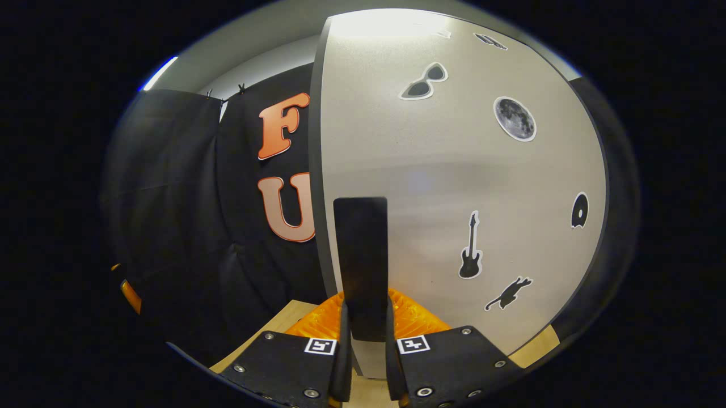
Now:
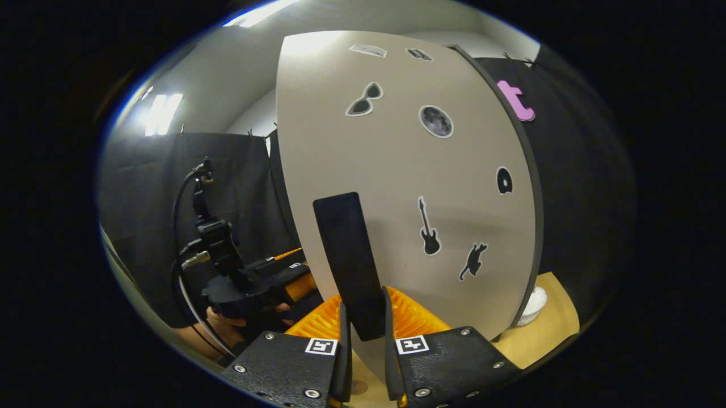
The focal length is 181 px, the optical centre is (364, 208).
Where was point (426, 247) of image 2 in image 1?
moved
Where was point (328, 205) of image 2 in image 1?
moved
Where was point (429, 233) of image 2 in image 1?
moved
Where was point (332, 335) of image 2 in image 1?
on the gripper
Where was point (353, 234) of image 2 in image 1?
moved
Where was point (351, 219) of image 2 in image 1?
moved
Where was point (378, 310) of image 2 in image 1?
on the gripper
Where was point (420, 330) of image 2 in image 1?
on the gripper
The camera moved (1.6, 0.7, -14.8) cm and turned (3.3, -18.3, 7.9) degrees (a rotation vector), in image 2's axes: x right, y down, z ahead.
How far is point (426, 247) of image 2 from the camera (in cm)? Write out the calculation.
Same point in image 1: it moved, so can't triangulate
Depth ≈ 13.3 cm
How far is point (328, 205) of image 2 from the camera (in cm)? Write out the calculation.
Same point in image 1: it moved, so can't triangulate
Depth ≈ 10.1 cm
